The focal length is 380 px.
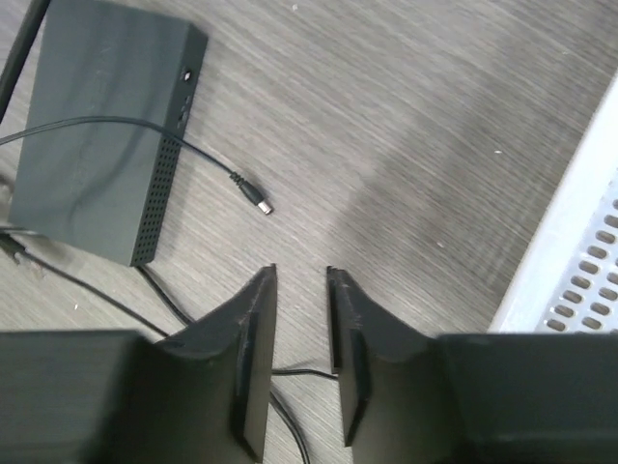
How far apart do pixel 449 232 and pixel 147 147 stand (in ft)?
0.64

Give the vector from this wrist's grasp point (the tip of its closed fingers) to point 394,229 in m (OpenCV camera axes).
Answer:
(0.055, -0.019, 0.088)

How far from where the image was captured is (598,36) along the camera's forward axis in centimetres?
20.9

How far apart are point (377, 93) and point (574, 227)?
0.473ft

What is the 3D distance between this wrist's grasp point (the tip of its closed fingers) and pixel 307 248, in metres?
0.10

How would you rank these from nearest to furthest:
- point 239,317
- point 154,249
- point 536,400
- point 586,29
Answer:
point 536,400 < point 239,317 < point 586,29 < point 154,249

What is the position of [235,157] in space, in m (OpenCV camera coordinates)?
(-0.050, -0.050, 0.253)

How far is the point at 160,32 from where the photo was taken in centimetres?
23.1

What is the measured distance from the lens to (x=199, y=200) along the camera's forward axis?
0.26m

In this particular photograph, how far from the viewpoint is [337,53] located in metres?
0.24

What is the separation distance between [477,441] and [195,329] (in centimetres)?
6.8

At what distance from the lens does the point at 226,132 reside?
252mm

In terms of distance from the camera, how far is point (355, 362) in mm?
72

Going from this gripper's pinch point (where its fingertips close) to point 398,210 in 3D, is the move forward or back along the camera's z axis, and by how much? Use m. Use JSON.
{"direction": "forward", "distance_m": 0.087}

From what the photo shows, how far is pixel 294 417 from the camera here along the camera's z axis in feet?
0.84

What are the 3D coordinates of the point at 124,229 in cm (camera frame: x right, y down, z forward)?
(-12.0, -0.1, 24.3)

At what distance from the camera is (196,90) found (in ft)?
0.83

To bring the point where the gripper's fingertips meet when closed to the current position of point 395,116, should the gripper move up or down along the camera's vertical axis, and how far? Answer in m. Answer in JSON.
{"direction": "up", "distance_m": 0.089}

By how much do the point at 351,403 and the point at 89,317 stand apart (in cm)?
26.9

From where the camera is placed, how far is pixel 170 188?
0.854ft

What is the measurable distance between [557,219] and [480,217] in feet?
0.33

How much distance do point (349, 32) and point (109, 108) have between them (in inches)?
6.25

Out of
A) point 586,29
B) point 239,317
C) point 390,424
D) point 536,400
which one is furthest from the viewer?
point 586,29

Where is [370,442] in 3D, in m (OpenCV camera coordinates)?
(0.011, 0.040, 0.071)

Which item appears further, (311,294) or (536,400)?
(311,294)

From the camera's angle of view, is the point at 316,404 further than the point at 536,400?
Yes

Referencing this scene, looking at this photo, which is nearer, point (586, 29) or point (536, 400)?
point (536, 400)
